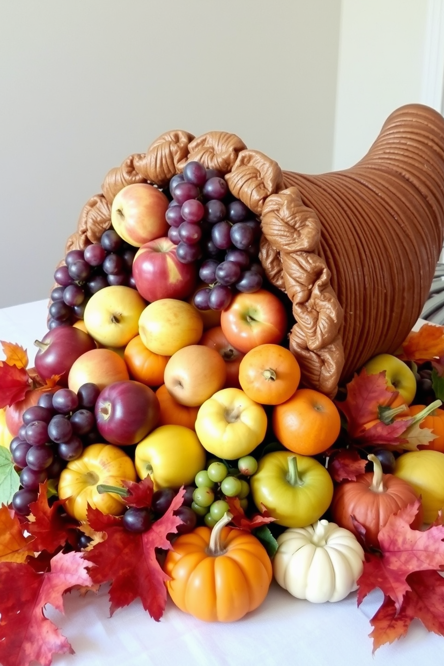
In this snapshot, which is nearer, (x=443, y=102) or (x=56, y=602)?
(x=56, y=602)

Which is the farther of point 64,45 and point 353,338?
point 64,45

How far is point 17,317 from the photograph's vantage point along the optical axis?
134 cm

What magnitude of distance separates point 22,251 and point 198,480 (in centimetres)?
168

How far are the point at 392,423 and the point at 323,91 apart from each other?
86.1 inches

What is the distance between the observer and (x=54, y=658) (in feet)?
1.80

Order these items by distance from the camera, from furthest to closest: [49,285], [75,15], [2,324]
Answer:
[49,285] > [75,15] > [2,324]

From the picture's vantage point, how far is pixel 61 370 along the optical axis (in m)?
0.79

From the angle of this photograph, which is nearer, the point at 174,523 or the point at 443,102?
the point at 174,523

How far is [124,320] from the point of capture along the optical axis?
0.80 m

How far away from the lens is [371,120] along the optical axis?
2.41m

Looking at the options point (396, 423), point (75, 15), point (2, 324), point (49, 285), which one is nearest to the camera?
point (396, 423)

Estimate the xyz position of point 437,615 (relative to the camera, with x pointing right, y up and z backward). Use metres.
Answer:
(0.22, -0.29, -0.57)

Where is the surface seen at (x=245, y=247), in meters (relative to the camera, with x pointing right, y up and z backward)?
(0.03, 0.11, -0.72)

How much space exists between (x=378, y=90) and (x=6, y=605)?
232 cm

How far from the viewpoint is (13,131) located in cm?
190

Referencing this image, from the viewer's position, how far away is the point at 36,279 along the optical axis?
7.19 feet

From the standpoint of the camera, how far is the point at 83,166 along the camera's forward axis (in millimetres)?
2089

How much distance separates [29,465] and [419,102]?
201cm

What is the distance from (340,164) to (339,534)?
232 centimetres

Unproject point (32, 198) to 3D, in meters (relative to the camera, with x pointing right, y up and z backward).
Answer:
(-0.69, 0.49, -2.04)

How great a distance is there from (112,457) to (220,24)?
6.62 feet

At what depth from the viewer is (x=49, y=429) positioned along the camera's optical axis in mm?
657
